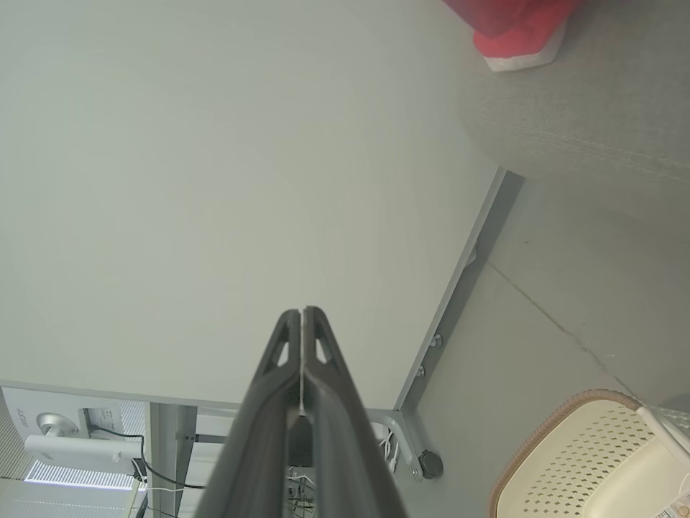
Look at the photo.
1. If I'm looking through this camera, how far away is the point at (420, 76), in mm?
It's roughly 663 mm from the lens.
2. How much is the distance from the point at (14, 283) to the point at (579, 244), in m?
It comes to 1.083 m.
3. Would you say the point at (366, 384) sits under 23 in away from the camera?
nope
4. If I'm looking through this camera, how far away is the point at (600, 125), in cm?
It's roughly 22.3 cm from the lens.
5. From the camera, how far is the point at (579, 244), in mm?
The camera is 640 mm from the point at (579, 244).
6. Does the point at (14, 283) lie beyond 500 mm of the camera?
yep
